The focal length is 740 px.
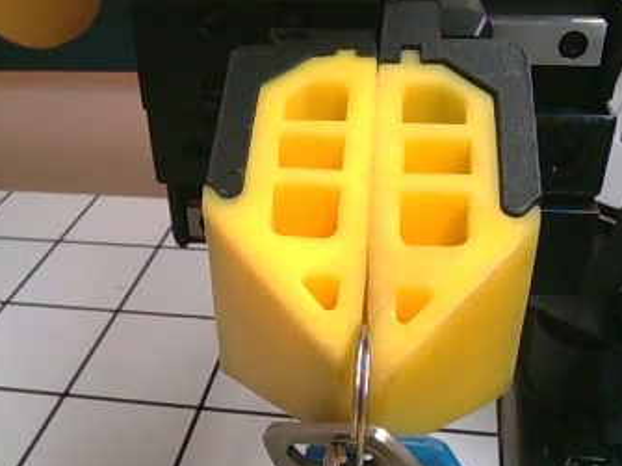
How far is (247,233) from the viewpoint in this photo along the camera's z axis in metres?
0.107

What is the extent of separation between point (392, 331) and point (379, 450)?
17 millimetres

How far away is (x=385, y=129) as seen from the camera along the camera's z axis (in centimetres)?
11.9

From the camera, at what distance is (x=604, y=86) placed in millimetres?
158

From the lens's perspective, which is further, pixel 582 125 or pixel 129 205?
pixel 129 205

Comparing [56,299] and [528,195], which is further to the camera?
[56,299]

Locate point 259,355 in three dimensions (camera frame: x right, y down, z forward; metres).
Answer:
(-0.008, 0.019, 0.110)

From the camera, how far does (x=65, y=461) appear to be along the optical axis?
1.495 ft

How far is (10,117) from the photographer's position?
824mm

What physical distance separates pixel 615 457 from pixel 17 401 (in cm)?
39.3

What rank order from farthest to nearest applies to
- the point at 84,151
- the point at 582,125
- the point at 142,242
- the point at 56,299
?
the point at 84,151 > the point at 142,242 > the point at 56,299 > the point at 582,125

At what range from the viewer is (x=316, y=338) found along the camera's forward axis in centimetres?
9.6

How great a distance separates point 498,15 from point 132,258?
549 millimetres

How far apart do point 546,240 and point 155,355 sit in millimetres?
426

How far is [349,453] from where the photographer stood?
100 millimetres

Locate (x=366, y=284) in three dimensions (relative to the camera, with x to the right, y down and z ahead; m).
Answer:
(0.008, 0.007, 0.102)

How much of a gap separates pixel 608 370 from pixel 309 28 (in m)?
0.343

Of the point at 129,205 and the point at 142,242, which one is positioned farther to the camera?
the point at 129,205

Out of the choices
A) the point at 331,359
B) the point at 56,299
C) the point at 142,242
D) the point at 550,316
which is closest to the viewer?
the point at 331,359

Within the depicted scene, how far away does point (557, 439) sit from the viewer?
0.435m

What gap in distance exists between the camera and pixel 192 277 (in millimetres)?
633

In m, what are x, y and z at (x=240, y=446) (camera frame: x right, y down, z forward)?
(-0.045, 0.136, 0.460)

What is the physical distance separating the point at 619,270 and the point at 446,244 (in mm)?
304
